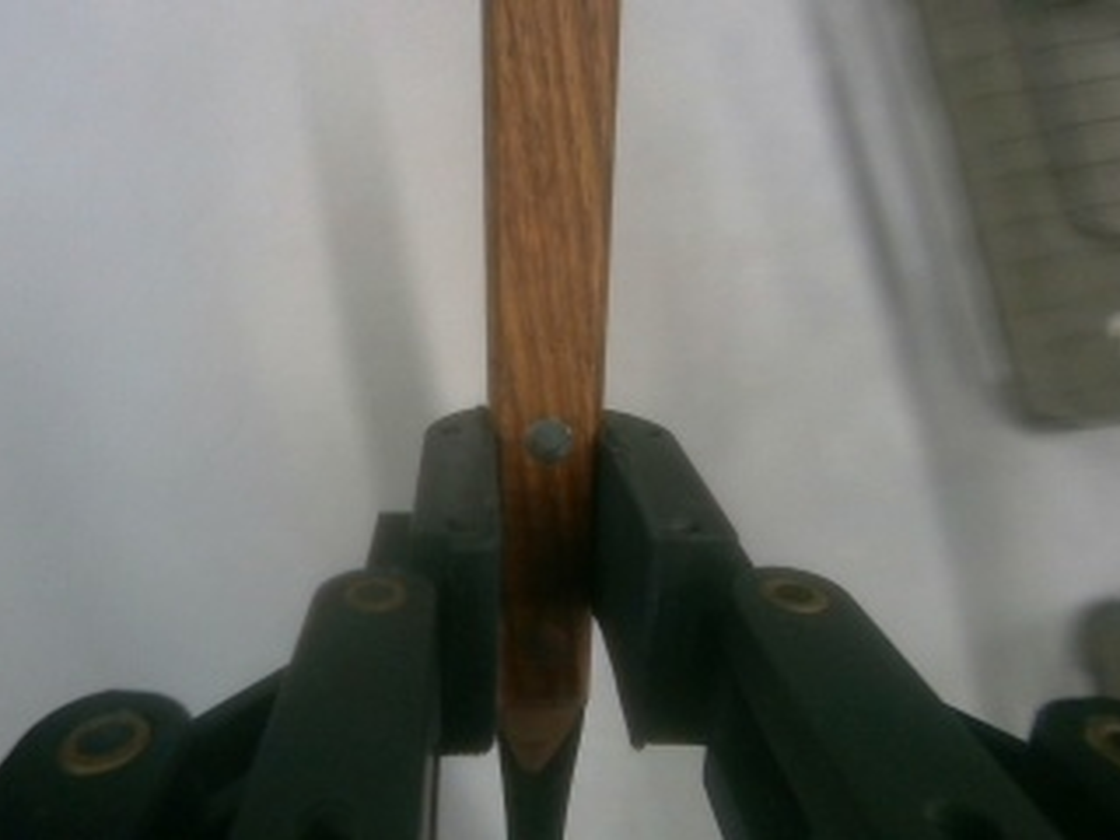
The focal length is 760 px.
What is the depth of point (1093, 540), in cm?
17.4
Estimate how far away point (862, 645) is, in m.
0.061
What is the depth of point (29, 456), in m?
0.159
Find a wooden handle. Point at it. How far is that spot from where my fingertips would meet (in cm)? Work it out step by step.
Where the fingertips would meet: at (535, 464), depth ~ 11.2 cm
Wooden handle: at (551, 36), depth ~ 7.6 cm
Ahead = object depth - fingertip depth = 7.6 - 11.2 = -3.6 cm
Right of the fingertips ~ -0.1 cm
Down from the fingertips ~ -4.5 cm
Distance = sqrt(ahead**2 + right**2 + down**2) = sqrt((-3.6)**2 + (-0.1)**2 + (-4.5)**2) = 5.8 cm
